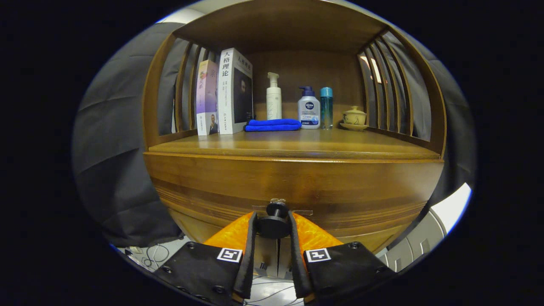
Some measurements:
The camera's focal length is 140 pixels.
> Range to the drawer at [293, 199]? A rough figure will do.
Looks like 15 cm.
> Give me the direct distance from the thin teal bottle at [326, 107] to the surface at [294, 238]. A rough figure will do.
Somewhere around 38 cm.
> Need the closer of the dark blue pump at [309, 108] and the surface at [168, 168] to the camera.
The surface at [168, 168], I think.
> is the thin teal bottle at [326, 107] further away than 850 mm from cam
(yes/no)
no
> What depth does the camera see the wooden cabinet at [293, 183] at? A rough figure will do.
The camera is 15 cm from the wooden cabinet at [293, 183].
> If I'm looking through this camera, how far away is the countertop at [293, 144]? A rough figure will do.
The depth is 17 cm.
